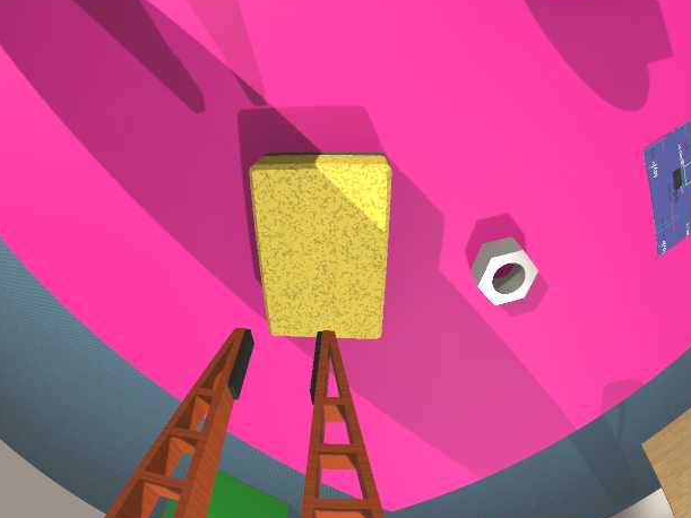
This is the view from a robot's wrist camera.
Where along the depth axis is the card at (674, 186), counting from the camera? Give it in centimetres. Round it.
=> 16
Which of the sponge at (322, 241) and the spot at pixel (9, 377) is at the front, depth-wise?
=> sponge at (322, 241)
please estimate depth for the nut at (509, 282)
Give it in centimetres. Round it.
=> 19
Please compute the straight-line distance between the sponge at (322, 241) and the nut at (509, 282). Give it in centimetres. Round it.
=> 11
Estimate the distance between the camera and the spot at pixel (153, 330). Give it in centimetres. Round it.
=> 23
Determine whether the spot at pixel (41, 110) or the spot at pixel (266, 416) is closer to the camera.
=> spot at pixel (41, 110)
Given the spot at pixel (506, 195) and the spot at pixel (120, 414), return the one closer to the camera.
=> spot at pixel (506, 195)
